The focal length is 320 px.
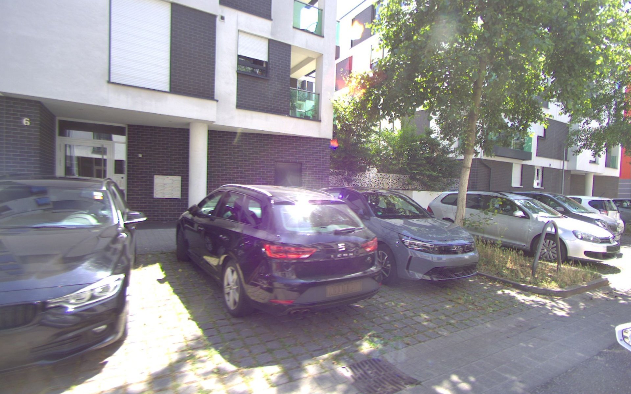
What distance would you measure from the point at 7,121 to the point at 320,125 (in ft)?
27.4

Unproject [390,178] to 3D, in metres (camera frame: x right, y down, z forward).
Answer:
(3.29, -0.91, 14.67)

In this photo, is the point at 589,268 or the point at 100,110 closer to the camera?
the point at 589,268

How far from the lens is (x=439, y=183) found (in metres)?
14.7

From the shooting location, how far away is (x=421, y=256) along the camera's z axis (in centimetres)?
465

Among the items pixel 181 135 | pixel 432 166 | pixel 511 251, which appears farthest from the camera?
pixel 432 166

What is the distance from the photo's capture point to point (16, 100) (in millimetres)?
7412

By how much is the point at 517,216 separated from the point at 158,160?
413 inches

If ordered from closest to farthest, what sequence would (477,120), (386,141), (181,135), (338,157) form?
1. (477,120)
2. (181,135)
3. (338,157)
4. (386,141)

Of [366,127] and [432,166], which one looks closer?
[366,127]

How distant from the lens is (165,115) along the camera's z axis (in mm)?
8730

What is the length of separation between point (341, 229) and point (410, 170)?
463 inches

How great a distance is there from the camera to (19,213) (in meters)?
4.10

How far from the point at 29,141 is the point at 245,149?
5518mm

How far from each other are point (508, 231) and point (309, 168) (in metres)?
6.47

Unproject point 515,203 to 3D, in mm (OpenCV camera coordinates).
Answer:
(4660, 85, 7626)

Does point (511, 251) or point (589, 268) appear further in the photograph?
point (511, 251)

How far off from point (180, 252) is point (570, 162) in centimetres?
2457

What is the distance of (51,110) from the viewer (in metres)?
8.82

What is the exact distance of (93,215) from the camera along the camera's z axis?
444 centimetres

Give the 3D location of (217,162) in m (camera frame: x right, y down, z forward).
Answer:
(-3.39, -1.19, 10.94)

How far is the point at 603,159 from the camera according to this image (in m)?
24.8

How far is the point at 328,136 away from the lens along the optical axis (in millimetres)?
11773
